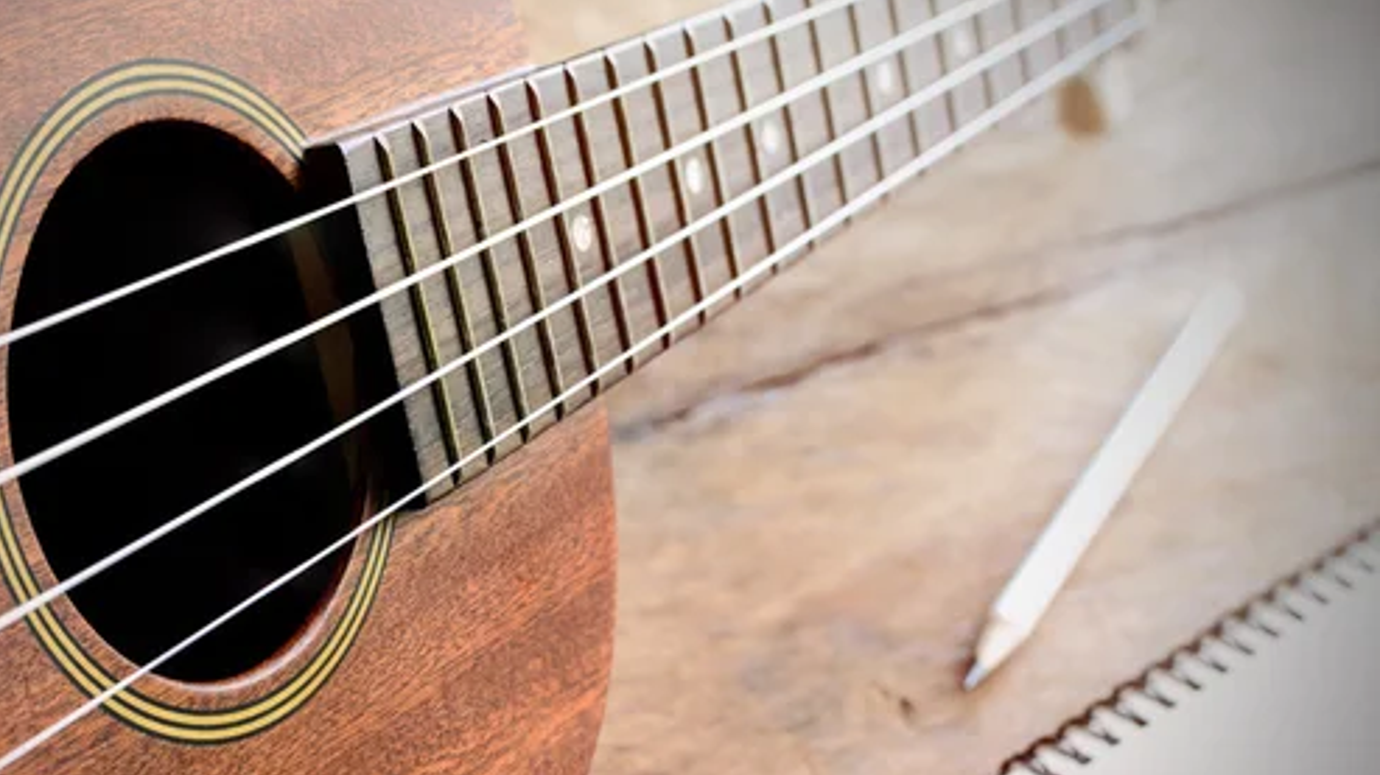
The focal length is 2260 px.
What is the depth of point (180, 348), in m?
0.320
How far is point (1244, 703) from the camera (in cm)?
37.8
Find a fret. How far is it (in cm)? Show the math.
Location: (424, 339)
Edges: (384, 138), (443, 488)
Span in pixels = sqrt((443 - 384)^2 + (488 - 138)^2) = 355 px
Physical span: about 5.0 cm
Distance from the camera = focal length * physical span / span in pixels = 2260 * 5.0 / 355 = 31.8 cm
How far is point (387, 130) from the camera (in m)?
0.309
